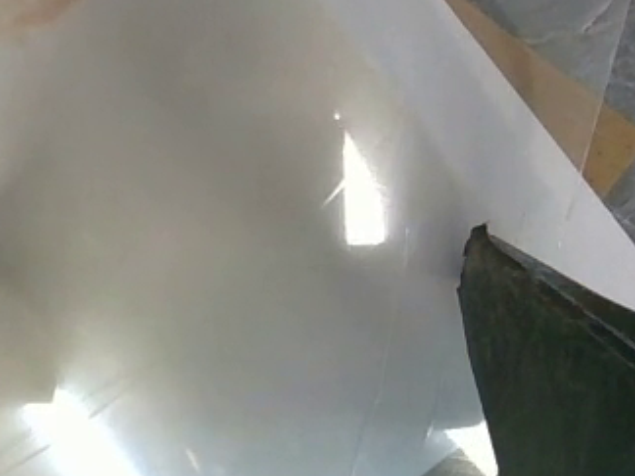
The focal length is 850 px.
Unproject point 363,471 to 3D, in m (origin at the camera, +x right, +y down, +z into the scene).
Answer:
(0.008, 0.044, 0.167)

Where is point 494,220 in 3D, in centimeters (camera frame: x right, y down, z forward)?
(3.2, -0.4, 15.8)

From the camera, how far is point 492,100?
0.499 feet

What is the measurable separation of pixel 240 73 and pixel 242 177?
1.9 centimetres

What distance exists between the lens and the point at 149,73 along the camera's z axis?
14.5 centimetres

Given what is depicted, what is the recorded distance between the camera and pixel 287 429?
164mm

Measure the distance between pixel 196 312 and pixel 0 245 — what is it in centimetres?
3.8

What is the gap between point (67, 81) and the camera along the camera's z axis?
0.472ft

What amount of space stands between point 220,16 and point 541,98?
5.9 cm

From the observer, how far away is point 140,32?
0.14 m

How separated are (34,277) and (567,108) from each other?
10.1cm

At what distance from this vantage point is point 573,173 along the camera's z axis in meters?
0.16

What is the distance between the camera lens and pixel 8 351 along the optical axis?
15.5 cm

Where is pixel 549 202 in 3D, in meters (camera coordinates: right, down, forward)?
(0.041, -0.007, 0.158)

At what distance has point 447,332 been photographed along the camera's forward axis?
16.3 centimetres

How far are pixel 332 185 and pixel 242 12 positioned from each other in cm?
3.5

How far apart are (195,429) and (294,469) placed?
2.0 cm

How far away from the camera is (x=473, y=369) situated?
0.15 meters
